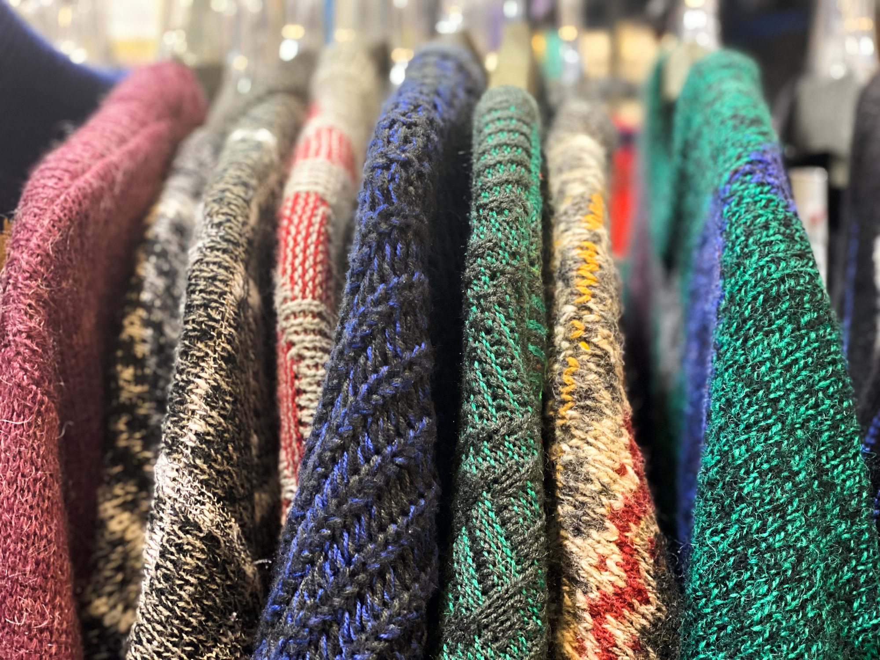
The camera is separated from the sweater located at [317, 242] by 527 millimetres.
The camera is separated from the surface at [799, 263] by 464 millimetres.
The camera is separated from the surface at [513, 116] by 517 millimetres.
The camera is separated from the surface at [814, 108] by 756 millimetres.
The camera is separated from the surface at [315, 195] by 543 millimetres.
